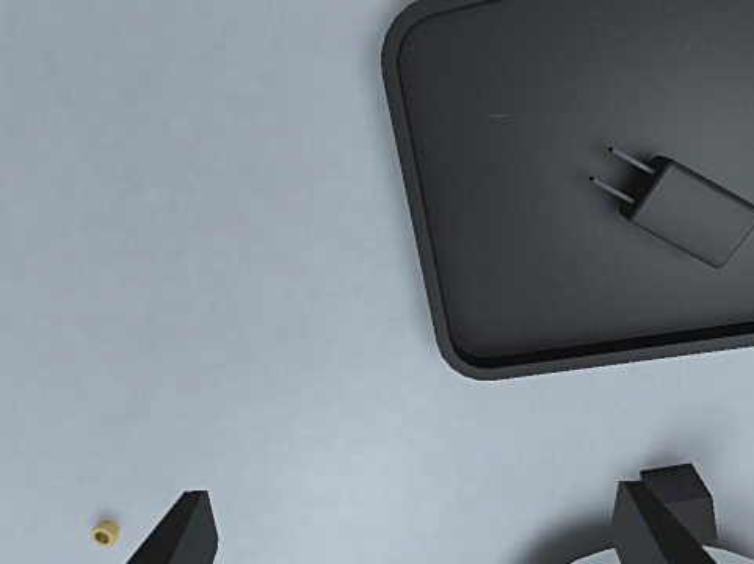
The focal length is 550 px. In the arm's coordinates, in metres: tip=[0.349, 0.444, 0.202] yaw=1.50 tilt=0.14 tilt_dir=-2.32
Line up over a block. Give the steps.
Block: pixel (684, 498)
Going straight down, the gripper lands at: (445, 254)
Offset right in the picture ≈ 0.108 m
Offset up in the picture ≈ -0.109 m
Picture right, in the arm's axes = (cos(yaw), sin(yaw)) = (cos(1.50), sin(1.50)) = (0.071, 0.997)
Picture up, in the arm's axes = (-sin(yaw), cos(yaw)) = (-0.997, 0.071)
Move = offset right × picture right + offset up × picture up = 0.108 × (0.071, 0.997) + (-0.109) × (-0.997, 0.071) = (0.116, 0.100) m
Goal = tip + move = (0.349, 0.444) + (0.116, 0.100) = (0.465, 0.544) m
Length of the move = √(0.116² + 0.100²) = 0.153 m
Lined up already (within 0.02 m)? 0.153 ≥ 0.02, so no
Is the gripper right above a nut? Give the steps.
Nut: pixel (105, 533)
Going straight down, the gripper lands at: (445, 254)
Offset right in the picture ≈ -0.196 m
Offset up in the picture ≈ -0.164 m
Picture right, in the arm's axes = (cos(yaw), sin(yaw)) = (cos(1.50), sin(1.50)) = (0.071, 0.997)
Picture up, in the arm's axes = (-sin(yaw), cos(yaw)) = (-0.997, 0.071)
Move = offset right × picture right + offset up × picture up = -0.196 × (0.071, 0.997) + (-0.164) × (-0.997, 0.071) = (0.150, -0.207) m
Goal = tip + move = (0.349, 0.444) + (0.150, -0.207) = (0.499, 0.237) m
Length of the move = √(0.150² + (-0.207)²) = 0.256 m
Lined up (within 0.02 m)? 0.256 ≥ 0.02, so no
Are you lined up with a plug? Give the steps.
Plug: pixel (687, 210)
Going straight down, the gripper lands at: (445, 254)
Offset right in the picture ≈ 0.092 m
Offset up in the picture ≈ 0.023 m
Picture right, in the arm's axes = (cos(yaw), sin(yaw)) = (cos(1.50), sin(1.50)) = (0.071, 0.997)
Picture up, in the arm's axes = (-sin(yaw), cos(yaw)) = (-0.997, 0.071)
Move = offset right × picture right + offset up × picture up = 0.092 × (0.071, 0.997) + 0.023 × (-0.997, 0.071) = (-0.016, 0.093) m
Goal = tip + move = (0.349, 0.444) + (-0.016, 0.093) = (0.333, 0.537) m
Length of the move = √((-0.016)² + 0.093²) = 0.094 m
Lined up (within 0.02 m)? 0.094 ≥ 0.02, so no
